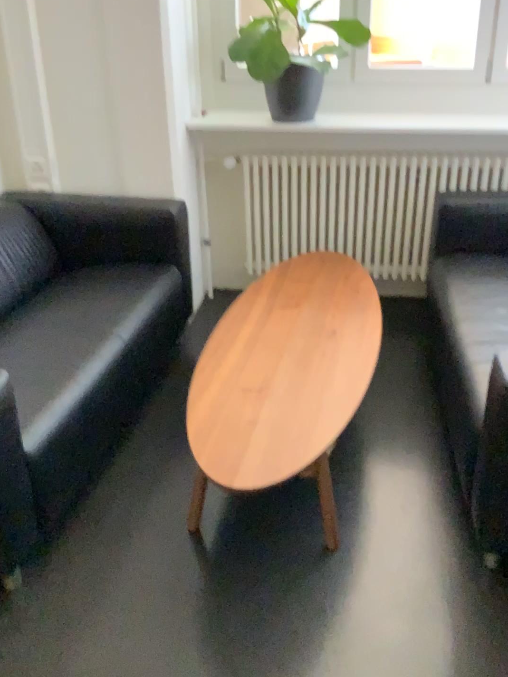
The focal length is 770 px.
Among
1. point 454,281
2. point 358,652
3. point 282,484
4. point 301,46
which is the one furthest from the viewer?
point 301,46

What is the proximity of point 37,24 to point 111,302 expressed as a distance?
1.26m

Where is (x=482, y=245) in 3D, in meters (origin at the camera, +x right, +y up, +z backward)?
(0.98, 0.39, -3.27)

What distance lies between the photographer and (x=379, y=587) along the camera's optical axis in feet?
6.89

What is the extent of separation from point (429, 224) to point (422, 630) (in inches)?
80.6

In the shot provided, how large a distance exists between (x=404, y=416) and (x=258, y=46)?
73.0 inches

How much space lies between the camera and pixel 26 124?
3.45 meters

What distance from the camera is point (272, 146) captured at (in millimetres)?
3761

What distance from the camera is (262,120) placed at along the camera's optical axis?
3681 millimetres

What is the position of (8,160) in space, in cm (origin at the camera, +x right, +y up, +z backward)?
(-111, 80, -353)

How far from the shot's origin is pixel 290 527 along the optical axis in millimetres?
2332

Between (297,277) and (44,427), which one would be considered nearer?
(44,427)

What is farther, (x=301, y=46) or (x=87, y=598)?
(x=301, y=46)

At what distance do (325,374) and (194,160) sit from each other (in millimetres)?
1653

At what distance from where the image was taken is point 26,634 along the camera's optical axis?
199 centimetres

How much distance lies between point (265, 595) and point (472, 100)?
2.56 meters

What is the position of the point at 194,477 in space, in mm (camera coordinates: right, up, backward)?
(-191, -444, -2437)

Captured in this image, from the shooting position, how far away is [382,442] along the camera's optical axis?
9.01 ft

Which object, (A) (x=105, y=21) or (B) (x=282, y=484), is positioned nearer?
(B) (x=282, y=484)

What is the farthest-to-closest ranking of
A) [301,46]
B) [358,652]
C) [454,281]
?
1. [301,46]
2. [454,281]
3. [358,652]

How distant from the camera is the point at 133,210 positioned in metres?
3.26

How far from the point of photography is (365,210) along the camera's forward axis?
148 inches

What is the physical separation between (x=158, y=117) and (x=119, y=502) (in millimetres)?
1755
